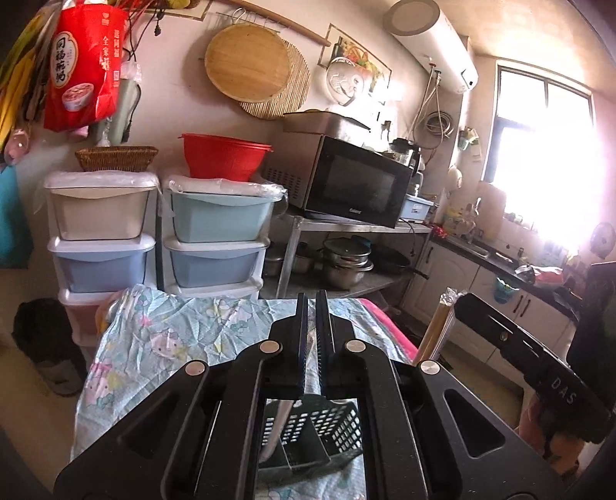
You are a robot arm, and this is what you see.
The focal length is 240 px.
is point (x=294, y=103) closer than 64 centimetres to the camera
1: No
2: Yes
1

For my depth test, please say which of point (x=438, y=261) and point (x=226, y=98) is the farther object.
1: point (x=226, y=98)
2: point (x=438, y=261)
2

Need depth of point (x=411, y=390) from the camera.
1: 4 centimetres
2: 6 centimetres
3: 2 centimetres
2

